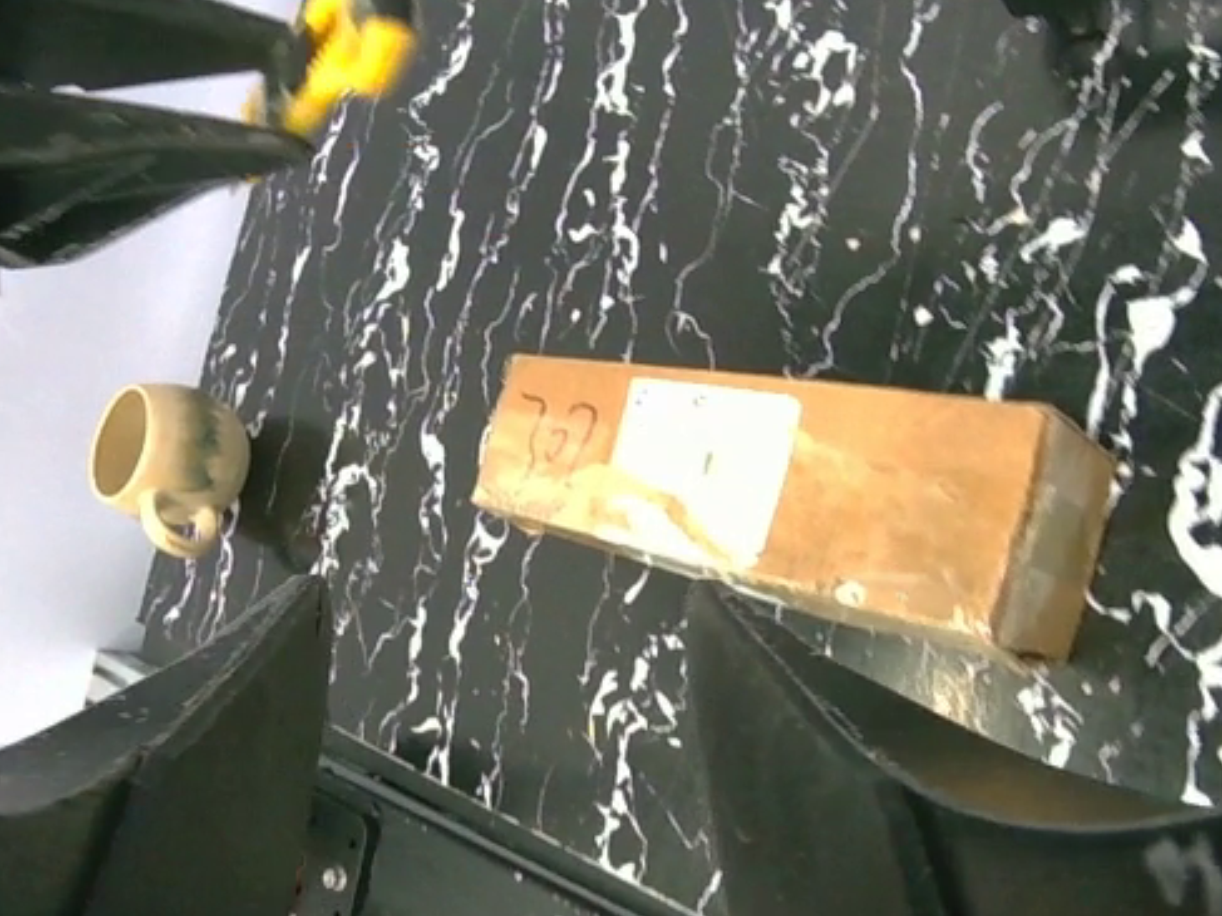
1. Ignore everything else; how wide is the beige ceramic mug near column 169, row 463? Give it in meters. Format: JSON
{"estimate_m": 0.117}
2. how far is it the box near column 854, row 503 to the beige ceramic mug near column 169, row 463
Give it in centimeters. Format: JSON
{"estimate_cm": 48.7}
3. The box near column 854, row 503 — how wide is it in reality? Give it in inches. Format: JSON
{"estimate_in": 2.9}
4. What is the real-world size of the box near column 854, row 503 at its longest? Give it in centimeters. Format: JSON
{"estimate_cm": 23.9}
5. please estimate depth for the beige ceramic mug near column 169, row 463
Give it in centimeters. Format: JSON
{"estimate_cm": 66.1}
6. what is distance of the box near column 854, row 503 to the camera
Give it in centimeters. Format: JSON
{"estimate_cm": 31.7}
